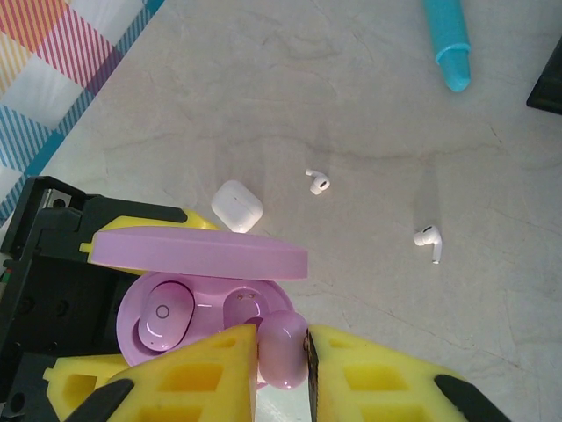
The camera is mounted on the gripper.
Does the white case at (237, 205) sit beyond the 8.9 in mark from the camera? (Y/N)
Y

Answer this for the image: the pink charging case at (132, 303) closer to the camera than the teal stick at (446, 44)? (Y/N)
Y

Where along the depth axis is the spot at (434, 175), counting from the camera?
Along the camera's viewing axis, the spot at (434, 175) is 32.7 cm out.

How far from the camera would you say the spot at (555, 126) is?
From the viewpoint of this photo, the spot at (555, 126) is 30.1 cm away.

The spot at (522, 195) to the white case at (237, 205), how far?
The spot at (522, 195) and the white case at (237, 205) sit about 26.5 cm from each other.

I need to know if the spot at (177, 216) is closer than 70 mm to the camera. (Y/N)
N

